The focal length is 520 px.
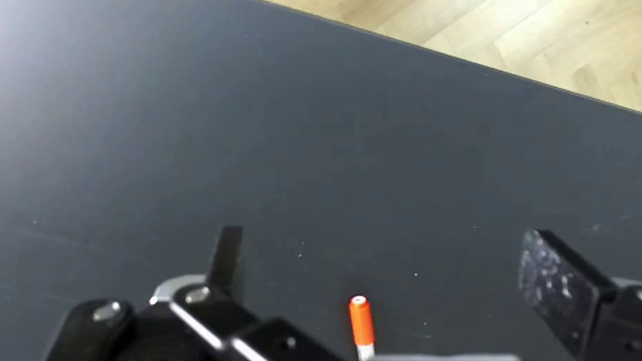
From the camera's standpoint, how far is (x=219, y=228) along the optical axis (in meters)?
0.471

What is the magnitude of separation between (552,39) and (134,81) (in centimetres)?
118.2

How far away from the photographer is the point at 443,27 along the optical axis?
125.5cm

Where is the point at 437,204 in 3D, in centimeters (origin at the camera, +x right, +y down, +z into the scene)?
(11.2, 2.3, 50.8)

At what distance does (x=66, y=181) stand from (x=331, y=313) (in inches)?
11.00

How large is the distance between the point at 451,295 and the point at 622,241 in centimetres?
19.1

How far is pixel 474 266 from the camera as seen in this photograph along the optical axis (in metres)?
0.536

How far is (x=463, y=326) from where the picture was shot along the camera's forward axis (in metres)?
0.556

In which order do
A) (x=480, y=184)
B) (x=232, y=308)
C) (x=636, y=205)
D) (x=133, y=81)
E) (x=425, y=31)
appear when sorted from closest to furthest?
(x=232, y=308)
(x=133, y=81)
(x=480, y=184)
(x=636, y=205)
(x=425, y=31)

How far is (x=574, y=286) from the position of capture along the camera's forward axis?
135mm

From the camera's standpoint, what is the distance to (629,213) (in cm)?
55.3

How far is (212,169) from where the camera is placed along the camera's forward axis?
45.5 cm

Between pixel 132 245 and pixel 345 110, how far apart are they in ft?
0.749

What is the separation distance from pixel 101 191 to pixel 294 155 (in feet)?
0.567

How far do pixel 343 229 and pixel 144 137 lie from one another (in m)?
0.201

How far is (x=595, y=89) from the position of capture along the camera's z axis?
54.20 inches

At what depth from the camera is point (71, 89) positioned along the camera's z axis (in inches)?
16.32

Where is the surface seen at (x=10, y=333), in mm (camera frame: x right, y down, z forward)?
(-289, 142, 462)

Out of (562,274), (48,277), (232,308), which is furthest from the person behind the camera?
(48,277)

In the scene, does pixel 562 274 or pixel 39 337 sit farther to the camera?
pixel 39 337

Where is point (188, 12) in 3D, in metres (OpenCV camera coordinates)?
(-0.108, -0.136, 0.414)
